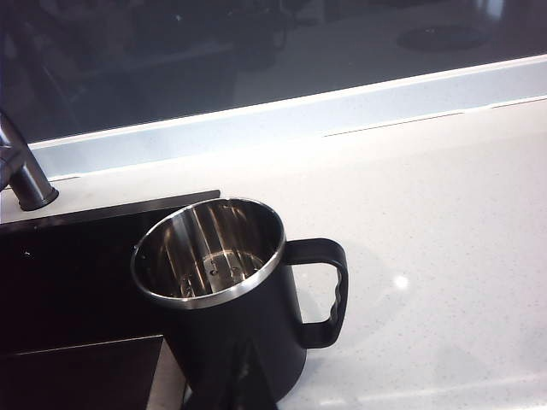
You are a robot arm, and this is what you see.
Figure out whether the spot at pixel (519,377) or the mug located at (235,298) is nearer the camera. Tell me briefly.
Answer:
The mug located at (235,298), by the look of it.
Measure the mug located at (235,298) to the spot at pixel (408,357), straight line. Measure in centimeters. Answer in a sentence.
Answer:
It's about 13.9 centimetres.
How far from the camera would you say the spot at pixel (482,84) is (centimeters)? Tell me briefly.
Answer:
Estimated at 50.6 centimetres.
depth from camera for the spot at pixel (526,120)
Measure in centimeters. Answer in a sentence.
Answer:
The spot at pixel (526,120) sits about 48.9 centimetres away.
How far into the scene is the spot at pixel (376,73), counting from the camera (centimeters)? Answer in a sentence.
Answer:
I'd estimate 51.4 centimetres.
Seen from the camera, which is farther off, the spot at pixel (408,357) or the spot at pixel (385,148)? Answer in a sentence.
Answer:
The spot at pixel (385,148) is deeper.
